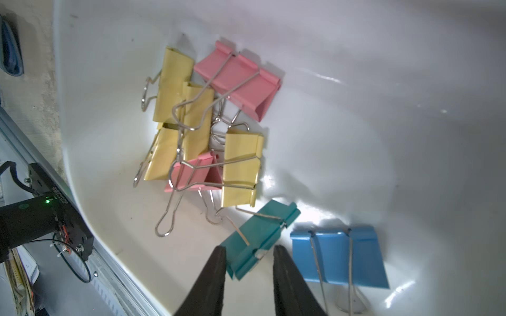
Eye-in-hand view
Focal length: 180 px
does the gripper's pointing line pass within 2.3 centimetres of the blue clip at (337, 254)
no
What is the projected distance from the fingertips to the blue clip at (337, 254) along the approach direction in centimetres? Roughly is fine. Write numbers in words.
one centimetre
